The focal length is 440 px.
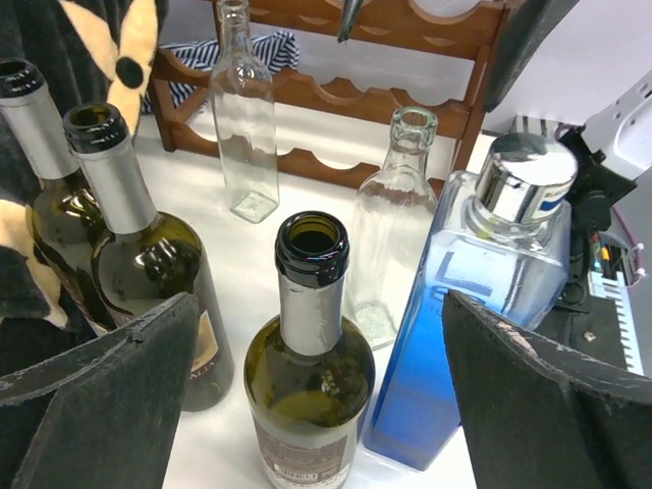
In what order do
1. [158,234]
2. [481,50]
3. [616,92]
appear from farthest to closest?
[616,92] > [481,50] > [158,234]

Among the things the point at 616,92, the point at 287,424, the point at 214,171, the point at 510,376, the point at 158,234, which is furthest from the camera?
the point at 616,92

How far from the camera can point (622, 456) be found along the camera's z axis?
60 mm

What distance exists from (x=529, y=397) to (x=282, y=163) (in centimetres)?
56.7

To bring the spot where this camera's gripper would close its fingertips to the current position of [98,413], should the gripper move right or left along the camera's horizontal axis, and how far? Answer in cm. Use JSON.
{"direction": "left", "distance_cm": 4.1}

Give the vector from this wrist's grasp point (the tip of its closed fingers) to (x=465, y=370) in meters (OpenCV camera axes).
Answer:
(0.042, 0.017, -0.023)

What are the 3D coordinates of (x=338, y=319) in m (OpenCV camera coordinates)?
(0.006, 0.034, 0.198)

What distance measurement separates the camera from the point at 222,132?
1.582 ft

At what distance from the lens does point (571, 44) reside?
0.668 meters

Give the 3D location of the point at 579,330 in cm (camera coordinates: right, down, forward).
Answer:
(27.4, 9.3, 47.4)

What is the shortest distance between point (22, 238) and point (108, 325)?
9.6 cm

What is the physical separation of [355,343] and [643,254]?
1.671 feet

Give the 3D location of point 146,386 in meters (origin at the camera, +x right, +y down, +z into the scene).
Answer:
(-0.043, 0.034, 0.105)

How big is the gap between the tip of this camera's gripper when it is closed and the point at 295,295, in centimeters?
2.8

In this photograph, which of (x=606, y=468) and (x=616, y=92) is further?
(x=616, y=92)

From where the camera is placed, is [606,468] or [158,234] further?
[158,234]

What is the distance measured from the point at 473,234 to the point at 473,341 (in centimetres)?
7.7

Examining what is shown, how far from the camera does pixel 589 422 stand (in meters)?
0.067

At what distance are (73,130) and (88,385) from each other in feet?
0.543

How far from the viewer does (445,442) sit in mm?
327

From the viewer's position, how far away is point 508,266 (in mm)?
183

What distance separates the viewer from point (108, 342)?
100 millimetres

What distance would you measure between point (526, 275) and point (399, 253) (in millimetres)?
174

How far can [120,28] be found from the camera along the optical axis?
43.1 centimetres

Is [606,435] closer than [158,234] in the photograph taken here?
Yes

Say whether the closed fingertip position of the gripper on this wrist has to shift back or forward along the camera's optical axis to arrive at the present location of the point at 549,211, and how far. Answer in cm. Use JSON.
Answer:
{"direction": "forward", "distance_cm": 2.4}

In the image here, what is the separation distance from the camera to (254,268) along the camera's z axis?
0.522 metres
